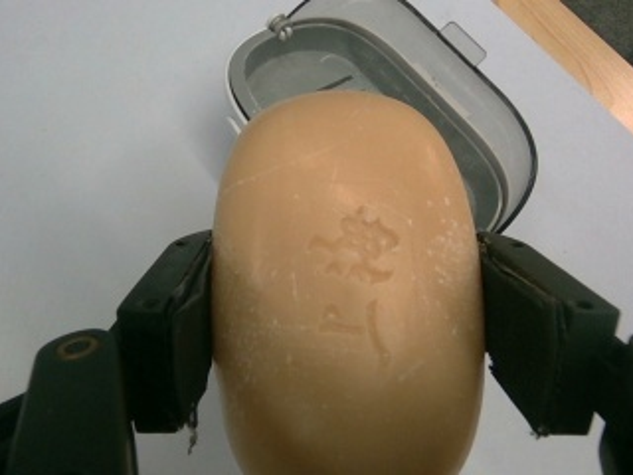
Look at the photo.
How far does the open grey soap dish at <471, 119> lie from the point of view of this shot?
7.2 in.
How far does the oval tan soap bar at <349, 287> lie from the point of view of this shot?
2.7 in.
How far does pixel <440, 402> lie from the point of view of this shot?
2.8 in.
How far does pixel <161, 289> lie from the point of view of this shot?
2.8 in.
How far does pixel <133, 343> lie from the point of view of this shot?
2.6 in.
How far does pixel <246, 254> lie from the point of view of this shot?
2.9 in.
